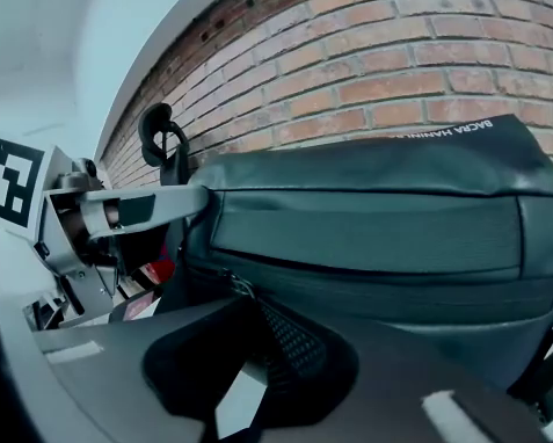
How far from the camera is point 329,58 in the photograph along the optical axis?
0.29 m

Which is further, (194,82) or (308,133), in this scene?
(194,82)

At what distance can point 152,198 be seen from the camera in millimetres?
109

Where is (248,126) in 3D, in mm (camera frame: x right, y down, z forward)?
(-79, -280, 471)

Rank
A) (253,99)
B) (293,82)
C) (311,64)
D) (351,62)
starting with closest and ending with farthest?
(351,62), (311,64), (293,82), (253,99)

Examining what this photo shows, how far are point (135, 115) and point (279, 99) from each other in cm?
93.2

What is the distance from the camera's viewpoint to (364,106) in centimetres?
31.3

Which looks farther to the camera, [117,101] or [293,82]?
[117,101]

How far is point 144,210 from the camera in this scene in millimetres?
107

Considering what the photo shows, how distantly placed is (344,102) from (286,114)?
14.6cm

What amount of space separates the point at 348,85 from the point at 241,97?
29.5cm

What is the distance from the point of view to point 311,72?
1.064 feet

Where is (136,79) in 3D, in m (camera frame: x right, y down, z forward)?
(-0.608, -0.628, 0.489)

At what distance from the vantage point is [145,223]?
0.11 m

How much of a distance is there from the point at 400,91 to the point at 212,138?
0.56 meters

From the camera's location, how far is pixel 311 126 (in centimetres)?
39.1

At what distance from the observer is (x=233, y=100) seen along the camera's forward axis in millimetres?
448

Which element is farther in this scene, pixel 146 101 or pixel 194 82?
pixel 146 101

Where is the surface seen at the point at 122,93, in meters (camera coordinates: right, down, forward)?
(-0.735, -0.620, 0.532)

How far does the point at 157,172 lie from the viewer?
828 millimetres

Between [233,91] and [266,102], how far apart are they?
0.403ft

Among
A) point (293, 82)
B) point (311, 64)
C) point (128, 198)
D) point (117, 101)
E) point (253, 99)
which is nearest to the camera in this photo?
point (128, 198)

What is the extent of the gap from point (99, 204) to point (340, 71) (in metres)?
0.46
